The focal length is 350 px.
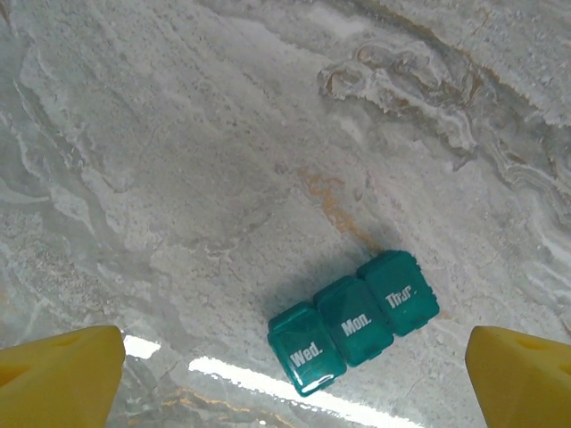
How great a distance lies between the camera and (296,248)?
19.9 cm

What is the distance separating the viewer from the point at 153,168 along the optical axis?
0.626ft

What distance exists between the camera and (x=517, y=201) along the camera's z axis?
0.217 m

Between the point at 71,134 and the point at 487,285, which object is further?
the point at 487,285

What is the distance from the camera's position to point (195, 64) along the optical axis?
0.641 ft

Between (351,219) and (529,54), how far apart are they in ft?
0.519

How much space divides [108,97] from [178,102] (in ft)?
0.123

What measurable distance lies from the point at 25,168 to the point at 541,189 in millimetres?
301

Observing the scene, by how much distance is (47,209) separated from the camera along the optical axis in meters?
0.183

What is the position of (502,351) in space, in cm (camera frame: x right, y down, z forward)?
(4.8, 3.1, 7.8)

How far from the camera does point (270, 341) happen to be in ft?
0.574

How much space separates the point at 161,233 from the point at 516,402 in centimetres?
16.8

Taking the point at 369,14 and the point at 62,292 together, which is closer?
the point at 62,292

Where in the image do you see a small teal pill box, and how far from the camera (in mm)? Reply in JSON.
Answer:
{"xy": [352, 332], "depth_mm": 177}

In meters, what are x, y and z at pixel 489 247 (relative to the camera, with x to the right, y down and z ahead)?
(0.122, 0.020, 0.213)

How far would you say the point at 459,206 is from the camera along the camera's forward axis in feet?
0.695

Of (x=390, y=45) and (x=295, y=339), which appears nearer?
(x=295, y=339)

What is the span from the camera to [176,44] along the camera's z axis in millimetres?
194
